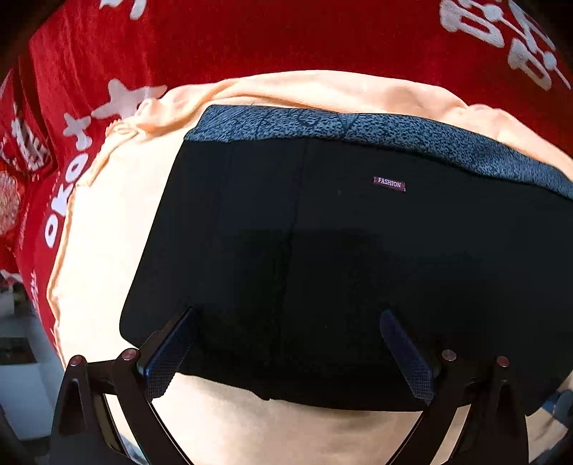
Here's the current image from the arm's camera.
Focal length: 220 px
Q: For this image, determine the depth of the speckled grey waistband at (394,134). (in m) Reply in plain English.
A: From the viewpoint of this photo, the speckled grey waistband at (394,134) is 0.130 m away.
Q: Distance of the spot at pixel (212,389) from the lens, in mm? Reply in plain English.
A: The depth of the spot at pixel (212,389) is 108 mm.
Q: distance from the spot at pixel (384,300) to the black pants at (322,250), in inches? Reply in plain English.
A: The vector from the spot at pixel (384,300) to the black pants at (322,250) has a length of 1.8 in.
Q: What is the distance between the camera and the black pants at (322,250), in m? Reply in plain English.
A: The distance between the lens and the black pants at (322,250) is 0.123 m.
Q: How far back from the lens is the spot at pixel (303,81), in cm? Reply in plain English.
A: From where the picture was taken, the spot at pixel (303,81) is about 15.5 cm away.
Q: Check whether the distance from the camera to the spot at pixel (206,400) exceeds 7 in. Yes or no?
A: no
